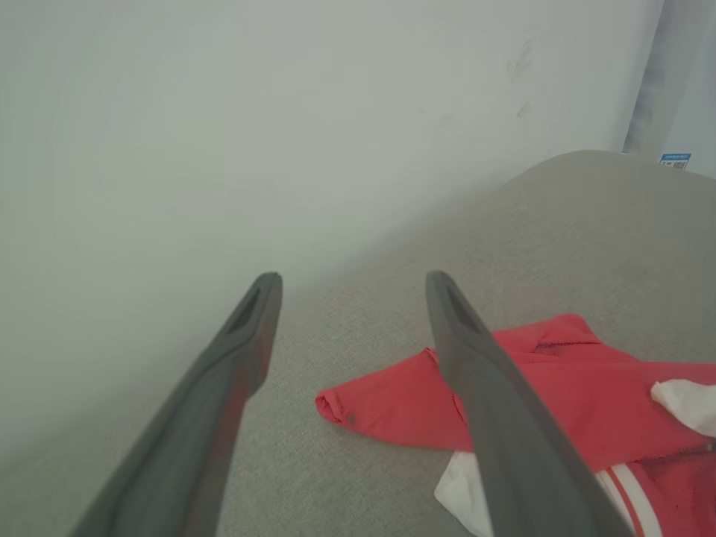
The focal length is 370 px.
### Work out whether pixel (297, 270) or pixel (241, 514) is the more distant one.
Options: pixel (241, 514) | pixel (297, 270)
pixel (297, 270)

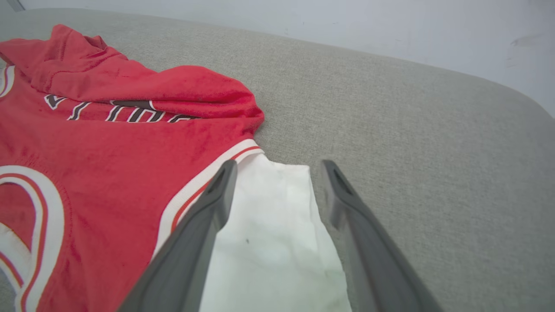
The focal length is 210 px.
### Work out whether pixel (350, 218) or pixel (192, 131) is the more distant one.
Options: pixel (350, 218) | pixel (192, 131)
pixel (192, 131)

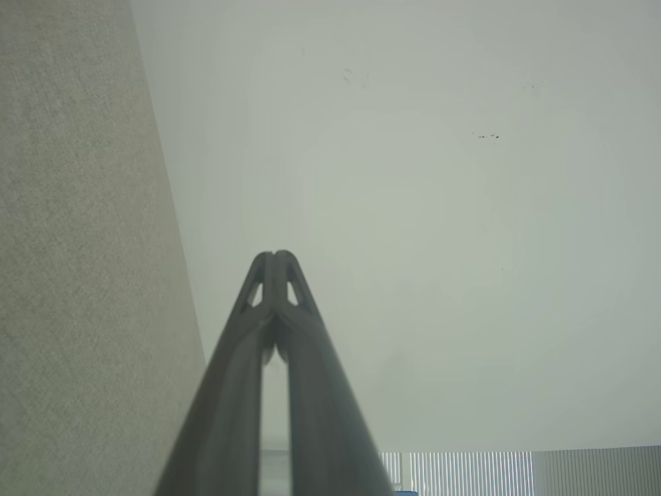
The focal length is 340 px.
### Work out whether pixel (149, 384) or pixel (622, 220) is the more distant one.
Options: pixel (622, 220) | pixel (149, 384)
pixel (622, 220)

